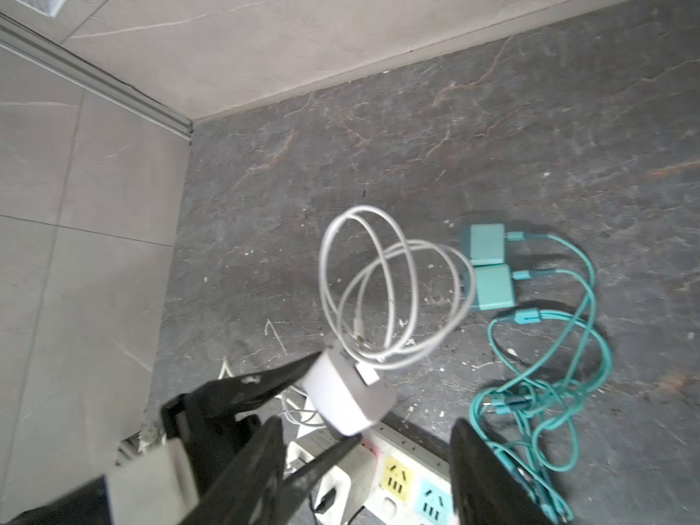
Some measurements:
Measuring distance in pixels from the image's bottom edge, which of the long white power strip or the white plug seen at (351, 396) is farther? the white plug
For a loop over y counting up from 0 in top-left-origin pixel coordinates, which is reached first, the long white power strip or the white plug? the white plug
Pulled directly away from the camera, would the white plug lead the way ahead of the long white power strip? no
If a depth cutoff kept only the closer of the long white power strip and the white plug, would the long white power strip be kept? no
